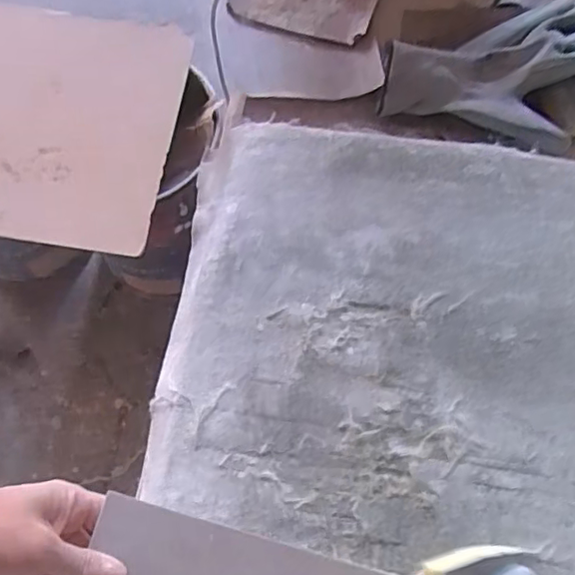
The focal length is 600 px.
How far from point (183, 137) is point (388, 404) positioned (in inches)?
32.96

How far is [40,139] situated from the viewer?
41.79 inches

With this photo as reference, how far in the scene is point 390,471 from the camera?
0.399 meters

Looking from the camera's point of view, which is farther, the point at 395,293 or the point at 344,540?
the point at 395,293

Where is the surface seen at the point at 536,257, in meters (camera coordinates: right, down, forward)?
(0.184, -0.019, 0.466)

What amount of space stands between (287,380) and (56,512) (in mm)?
177

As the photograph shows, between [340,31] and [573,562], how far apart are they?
1.621 feet

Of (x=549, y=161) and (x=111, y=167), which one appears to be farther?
(x=111, y=167)

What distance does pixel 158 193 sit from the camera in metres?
1.026

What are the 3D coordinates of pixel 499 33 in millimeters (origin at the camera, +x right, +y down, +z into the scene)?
(182, -216, 569)

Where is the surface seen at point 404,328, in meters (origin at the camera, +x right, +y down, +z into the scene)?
(0.084, 0.032, 0.439)

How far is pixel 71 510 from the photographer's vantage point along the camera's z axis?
365 millimetres

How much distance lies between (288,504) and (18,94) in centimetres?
107.8

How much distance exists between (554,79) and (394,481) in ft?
1.203

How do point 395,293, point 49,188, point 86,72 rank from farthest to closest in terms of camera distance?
point 86,72 > point 49,188 > point 395,293

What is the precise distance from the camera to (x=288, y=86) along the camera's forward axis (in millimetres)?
577

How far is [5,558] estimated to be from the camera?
0.313 metres

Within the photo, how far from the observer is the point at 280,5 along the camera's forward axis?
627 mm

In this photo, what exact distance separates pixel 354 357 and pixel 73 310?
110.0 centimetres

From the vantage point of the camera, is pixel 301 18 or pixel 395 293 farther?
pixel 301 18

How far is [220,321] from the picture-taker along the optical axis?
1.457 feet

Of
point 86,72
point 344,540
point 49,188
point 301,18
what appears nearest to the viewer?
point 344,540

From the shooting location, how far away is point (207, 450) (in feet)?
1.325
